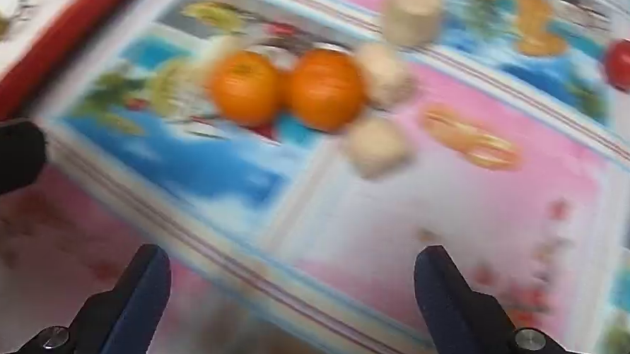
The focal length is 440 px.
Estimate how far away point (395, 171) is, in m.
0.19
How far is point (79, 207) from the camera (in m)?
0.18
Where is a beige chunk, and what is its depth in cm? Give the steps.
Position in the image: (376, 145)
Edge pixels: (359, 119), (393, 169)
Apparent span = sqrt((393 - 359)**2 + (169 - 119)**2) = 60 px
True span ~ 2.5 cm
Distance = focal length * true span / apparent span = 440 * 2.5 / 60 = 18.3 cm
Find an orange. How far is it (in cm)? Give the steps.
Position in the image: (325, 84)
Edge pixels: (325, 49), (325, 131)
Apparent span = 131 - 49 = 82 px
True span ~ 3.5 cm
Distance = focal length * true span / apparent span = 440 * 3.5 / 82 = 18.8 cm
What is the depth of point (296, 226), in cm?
17.6
